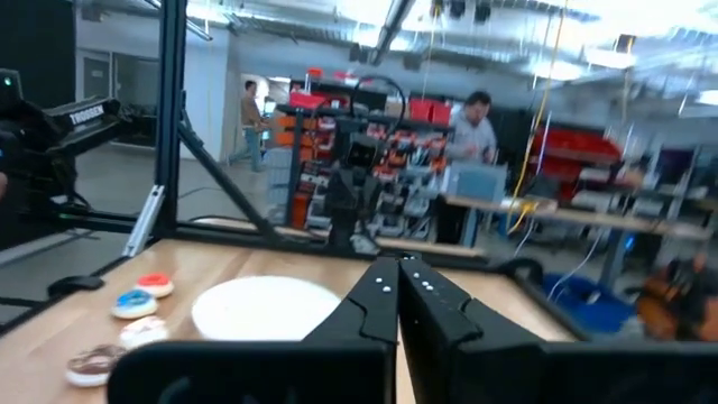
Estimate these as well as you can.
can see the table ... Yes
